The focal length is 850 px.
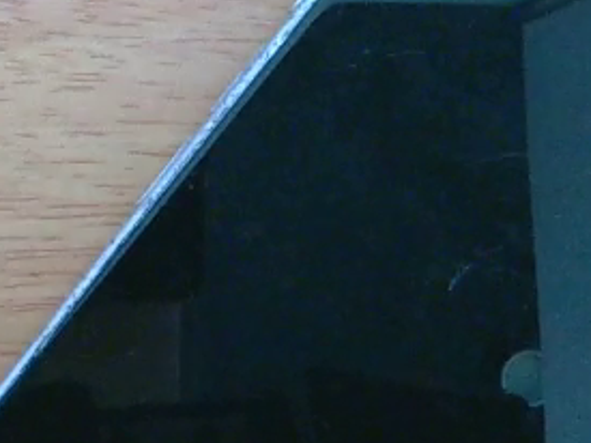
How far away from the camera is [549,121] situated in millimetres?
114

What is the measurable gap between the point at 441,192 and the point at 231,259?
2.9cm

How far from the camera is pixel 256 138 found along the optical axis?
10.5cm

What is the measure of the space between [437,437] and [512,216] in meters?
0.03

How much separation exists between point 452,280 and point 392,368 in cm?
1.4

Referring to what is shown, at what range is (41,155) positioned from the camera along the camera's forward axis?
0.338ft

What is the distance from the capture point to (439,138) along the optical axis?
111mm

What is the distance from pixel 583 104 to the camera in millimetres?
116

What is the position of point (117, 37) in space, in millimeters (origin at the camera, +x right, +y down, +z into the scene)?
(-23, -23, 106)

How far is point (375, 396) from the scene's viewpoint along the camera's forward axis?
10.9 cm

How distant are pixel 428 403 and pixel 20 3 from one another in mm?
72

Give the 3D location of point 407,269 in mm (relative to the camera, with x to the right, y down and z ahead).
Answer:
(14, 6, 110)

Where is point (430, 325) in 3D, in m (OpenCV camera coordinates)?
(0.017, 0.013, 0.111)

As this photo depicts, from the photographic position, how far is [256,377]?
10.5 centimetres

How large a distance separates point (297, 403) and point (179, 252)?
0.02 meters

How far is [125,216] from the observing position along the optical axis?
0.347ft

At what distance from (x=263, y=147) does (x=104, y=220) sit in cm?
2.2

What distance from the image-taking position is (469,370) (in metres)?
0.11
